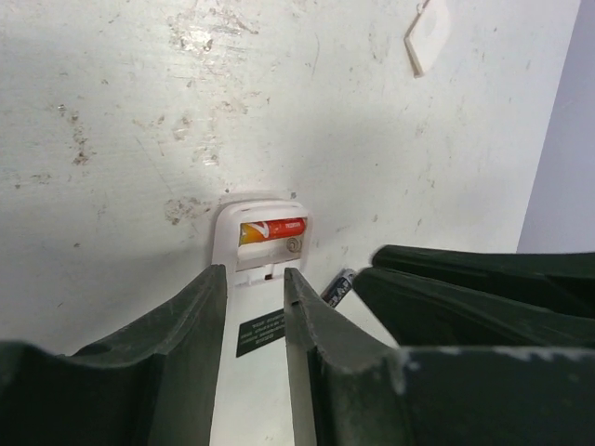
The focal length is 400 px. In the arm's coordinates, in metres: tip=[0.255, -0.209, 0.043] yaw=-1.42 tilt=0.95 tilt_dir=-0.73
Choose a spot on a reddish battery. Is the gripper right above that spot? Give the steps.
Reddish battery: pixel (260, 231)
Where the gripper would land: (196, 248)
Gap right in the picture ≈ 0.028 m
Gap up in the picture ≈ 0.003 m
Picture right, in the arm's axes = (cos(yaw), sin(yaw)) = (cos(-1.42), sin(-1.42)) = (0.150, -0.989)
Picture up, in the arm's axes = (-sin(yaw), cos(yaw)) = (0.989, 0.150)
Move = gap right × picture right + gap up × picture up = 0.028 × (0.150, -0.989) + 0.003 × (0.989, 0.150) = (0.007, -0.027) m
New position = tip + move = (0.255, -0.209) + (0.007, -0.027) = (0.262, -0.236) m
Length of the move = √(0.007² + (-0.027)²) = 0.028 m
Lined up (within 0.02 m)? 0.028 ≥ 0.02, so no
